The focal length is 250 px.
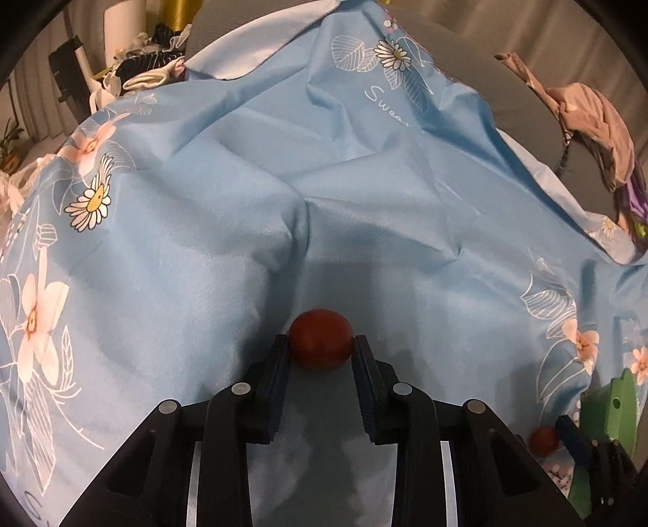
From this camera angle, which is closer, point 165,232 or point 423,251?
point 165,232

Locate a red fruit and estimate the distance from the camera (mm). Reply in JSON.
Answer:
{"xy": [321, 339], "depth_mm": 108}

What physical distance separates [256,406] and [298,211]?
3.86 inches

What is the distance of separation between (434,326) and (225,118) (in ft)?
0.865

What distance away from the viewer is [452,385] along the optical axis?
0.436ft

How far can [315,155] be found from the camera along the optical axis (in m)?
0.198

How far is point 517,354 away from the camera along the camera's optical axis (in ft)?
0.500

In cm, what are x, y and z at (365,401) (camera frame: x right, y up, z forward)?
(1.6, -4.6, 8.4)

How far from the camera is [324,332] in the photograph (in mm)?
109

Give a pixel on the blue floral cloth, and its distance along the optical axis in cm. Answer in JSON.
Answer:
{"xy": [363, 202], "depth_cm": 15.0}

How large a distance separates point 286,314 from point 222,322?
1.63 inches

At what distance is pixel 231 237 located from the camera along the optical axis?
4.62 inches

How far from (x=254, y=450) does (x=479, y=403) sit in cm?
10.0

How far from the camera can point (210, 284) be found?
0.103 metres

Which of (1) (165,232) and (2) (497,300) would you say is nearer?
(1) (165,232)

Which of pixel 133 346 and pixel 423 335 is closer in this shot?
pixel 133 346

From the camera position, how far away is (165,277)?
4.27 inches

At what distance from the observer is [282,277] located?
129 millimetres

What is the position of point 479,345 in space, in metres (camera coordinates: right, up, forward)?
(0.112, -0.048, 0.150)
